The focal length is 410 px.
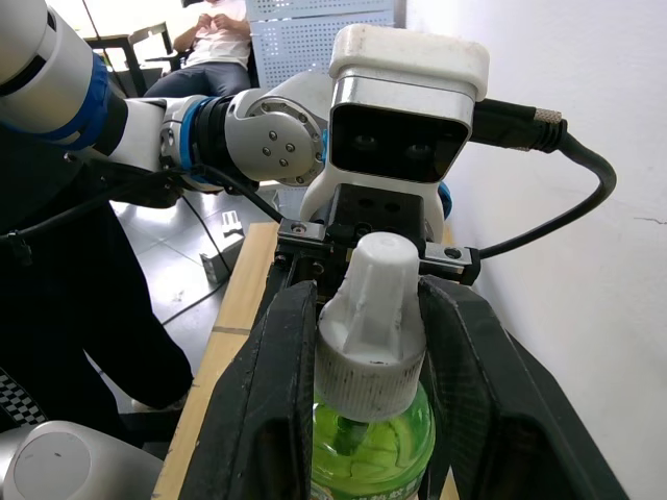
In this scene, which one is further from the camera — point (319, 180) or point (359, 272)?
point (319, 180)

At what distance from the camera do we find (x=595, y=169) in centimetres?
14.0

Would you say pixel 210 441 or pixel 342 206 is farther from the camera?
pixel 342 206

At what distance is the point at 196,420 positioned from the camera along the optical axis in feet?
1.194

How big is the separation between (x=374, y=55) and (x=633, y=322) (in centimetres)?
23.2

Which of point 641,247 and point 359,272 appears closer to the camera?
point 359,272

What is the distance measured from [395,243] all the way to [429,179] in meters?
0.056

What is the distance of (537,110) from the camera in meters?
0.126

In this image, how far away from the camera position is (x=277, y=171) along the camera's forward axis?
0.257m

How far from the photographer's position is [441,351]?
0.083 meters

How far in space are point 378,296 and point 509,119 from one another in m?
0.078

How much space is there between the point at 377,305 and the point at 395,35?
2.90 inches

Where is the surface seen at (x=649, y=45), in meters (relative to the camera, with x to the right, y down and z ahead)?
(0.175, -0.113, 0.224)

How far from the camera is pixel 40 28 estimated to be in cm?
19.6

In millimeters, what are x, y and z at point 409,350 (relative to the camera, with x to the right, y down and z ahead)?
(17, 23, 94)

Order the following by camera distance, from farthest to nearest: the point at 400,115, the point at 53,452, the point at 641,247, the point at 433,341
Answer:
the point at 53,452
the point at 641,247
the point at 400,115
the point at 433,341

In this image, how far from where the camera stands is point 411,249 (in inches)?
3.65

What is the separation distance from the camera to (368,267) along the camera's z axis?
0.292 feet

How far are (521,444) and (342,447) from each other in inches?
2.22

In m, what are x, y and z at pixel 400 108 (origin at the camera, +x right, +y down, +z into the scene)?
(0.018, -0.038, 0.110)

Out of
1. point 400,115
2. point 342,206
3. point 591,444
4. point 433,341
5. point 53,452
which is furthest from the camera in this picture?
point 53,452

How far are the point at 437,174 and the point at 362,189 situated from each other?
0.098 feet

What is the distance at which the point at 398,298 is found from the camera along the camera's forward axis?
0.298 feet
